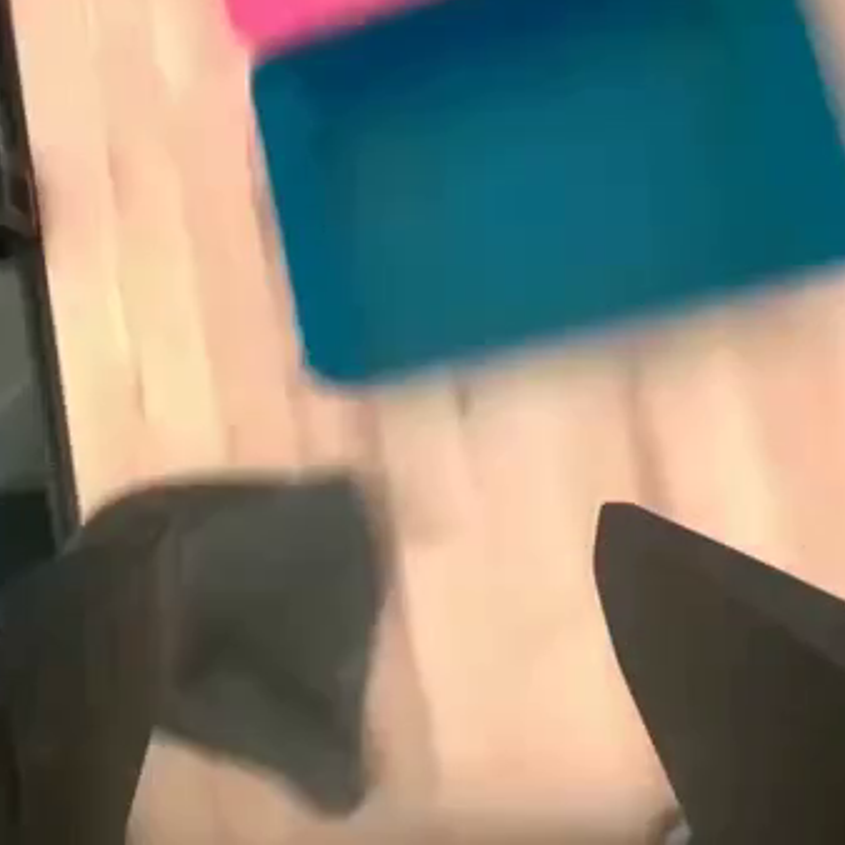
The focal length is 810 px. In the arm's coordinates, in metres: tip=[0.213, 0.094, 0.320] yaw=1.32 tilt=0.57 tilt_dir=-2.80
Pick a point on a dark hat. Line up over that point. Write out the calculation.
Dark hat: at (273, 621)
Where the gripper would land: (556, 497)
Gap right in the picture ≈ -0.152 m
Gap up in the picture ≈ -0.070 m
Picture right, in the arm's axes = (cos(yaw), sin(yaw)) = (cos(1.32), sin(1.32)) = (0.248, 0.969)
Picture up, in the arm's axes = (-sin(yaw), cos(yaw)) = (-0.969, 0.248)
Move = gap right × picture right + gap up × picture up = -0.152 × (0.248, 0.969) + (-0.070) × (-0.969, 0.248) = (0.030, -0.165) m
Target = tip + move = (0.213, 0.094) + (0.030, -0.165) = (0.243, -0.071) m
Length of the move = √(0.030² + (-0.165)²) = 0.168 m
Lined up to begin with (within 0.02 m)? 0.168 ≥ 0.02, so no
